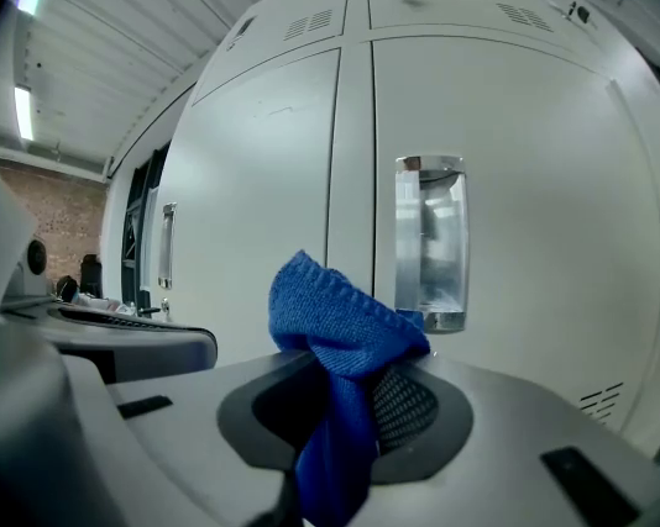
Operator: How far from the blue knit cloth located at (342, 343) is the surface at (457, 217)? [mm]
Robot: Roughly 92 mm
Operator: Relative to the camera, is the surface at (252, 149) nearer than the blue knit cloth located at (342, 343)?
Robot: No
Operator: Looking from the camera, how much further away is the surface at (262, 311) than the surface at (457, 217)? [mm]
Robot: Roughly 49 mm
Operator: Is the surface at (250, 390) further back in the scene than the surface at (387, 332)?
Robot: No
